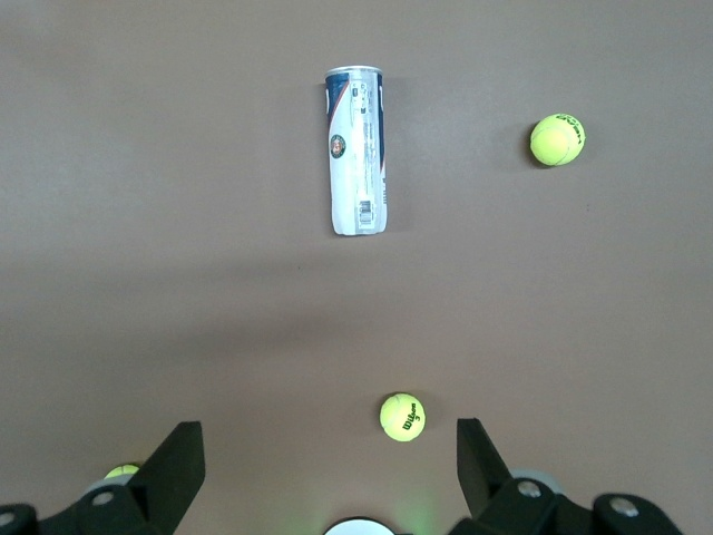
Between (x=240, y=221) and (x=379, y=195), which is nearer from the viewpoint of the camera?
(x=379, y=195)

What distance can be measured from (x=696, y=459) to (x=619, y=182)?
476 mm

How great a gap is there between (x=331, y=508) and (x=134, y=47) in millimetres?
771

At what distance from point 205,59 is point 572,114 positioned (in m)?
0.515

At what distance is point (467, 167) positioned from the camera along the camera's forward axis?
0.615 meters

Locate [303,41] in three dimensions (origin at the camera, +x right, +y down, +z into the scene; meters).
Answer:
(-0.076, -0.311, 0.586)

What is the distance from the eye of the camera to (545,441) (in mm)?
695

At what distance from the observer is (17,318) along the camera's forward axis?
0.667 metres

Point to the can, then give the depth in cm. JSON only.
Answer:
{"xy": [357, 151], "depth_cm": 54.4}

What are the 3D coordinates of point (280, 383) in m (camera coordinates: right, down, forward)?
(-0.125, 0.182, 0.683)

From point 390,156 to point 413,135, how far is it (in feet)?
0.144

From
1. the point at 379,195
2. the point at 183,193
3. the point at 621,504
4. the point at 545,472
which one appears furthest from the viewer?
the point at 545,472

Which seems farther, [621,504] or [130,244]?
[130,244]

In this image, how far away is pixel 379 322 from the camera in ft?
2.168

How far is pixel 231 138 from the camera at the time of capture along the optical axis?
61.2cm

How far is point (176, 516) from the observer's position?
12.6 centimetres

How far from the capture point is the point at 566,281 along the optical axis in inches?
25.33

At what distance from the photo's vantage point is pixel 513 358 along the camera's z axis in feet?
2.192
